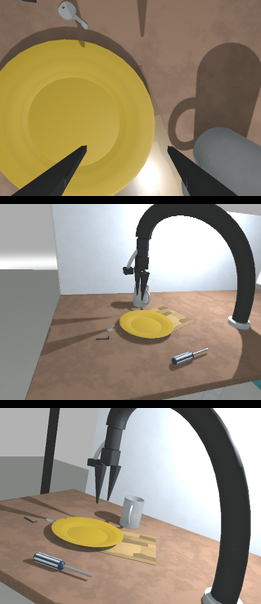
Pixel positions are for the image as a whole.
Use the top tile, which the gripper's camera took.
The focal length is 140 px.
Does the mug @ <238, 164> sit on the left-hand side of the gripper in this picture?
No
